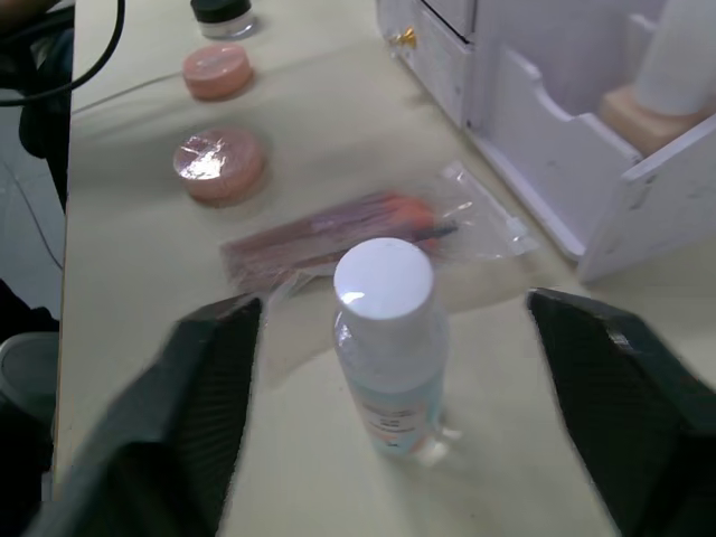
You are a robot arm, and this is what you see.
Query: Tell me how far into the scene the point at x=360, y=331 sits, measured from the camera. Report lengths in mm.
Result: 97mm
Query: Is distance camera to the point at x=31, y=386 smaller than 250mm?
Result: no
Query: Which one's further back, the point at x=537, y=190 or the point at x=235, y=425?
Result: the point at x=537, y=190
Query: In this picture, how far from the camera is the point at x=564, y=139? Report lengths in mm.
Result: 188mm
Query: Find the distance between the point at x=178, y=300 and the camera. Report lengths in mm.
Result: 227mm
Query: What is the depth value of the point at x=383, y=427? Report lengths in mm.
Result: 134mm
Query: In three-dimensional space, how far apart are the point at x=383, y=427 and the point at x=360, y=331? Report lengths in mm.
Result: 52mm
